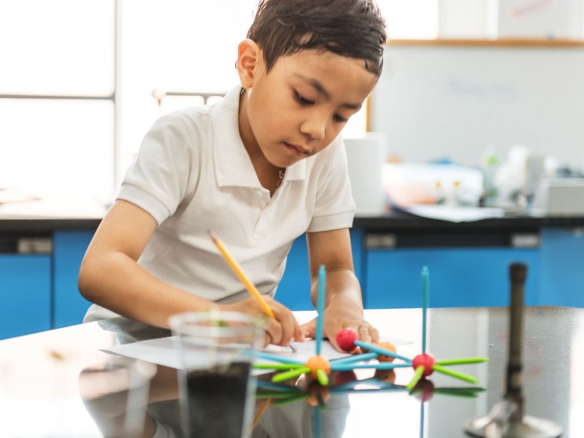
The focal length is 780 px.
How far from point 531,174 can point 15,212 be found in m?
1.72

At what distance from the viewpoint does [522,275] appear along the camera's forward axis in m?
0.62

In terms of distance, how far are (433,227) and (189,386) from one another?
1884mm

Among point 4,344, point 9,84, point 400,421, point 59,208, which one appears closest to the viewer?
point 400,421

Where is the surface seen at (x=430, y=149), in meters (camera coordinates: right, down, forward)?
(0.61, -0.31, 3.43)

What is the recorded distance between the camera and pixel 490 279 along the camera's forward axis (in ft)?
8.12

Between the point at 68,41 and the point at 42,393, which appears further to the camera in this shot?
the point at 68,41

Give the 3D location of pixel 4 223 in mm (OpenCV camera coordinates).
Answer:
(-780, 13, 2110)

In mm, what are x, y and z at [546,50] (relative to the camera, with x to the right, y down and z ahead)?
(1150, -761, 3498)

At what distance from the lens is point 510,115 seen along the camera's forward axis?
3491 mm

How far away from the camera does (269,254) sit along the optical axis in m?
1.27

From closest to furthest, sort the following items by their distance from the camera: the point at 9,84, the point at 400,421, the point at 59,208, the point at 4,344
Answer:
the point at 400,421 < the point at 4,344 < the point at 59,208 < the point at 9,84

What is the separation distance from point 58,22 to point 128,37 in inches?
12.5

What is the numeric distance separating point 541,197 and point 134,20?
73.6 inches

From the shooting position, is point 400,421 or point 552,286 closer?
point 400,421

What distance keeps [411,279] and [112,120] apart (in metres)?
1.62

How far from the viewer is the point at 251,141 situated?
1286 millimetres

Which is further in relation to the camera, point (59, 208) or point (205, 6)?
point (205, 6)

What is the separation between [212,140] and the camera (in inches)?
48.9

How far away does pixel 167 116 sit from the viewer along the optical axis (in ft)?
4.02

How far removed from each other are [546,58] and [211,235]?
318 centimetres

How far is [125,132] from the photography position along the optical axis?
11.0 ft

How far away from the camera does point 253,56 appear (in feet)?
3.77
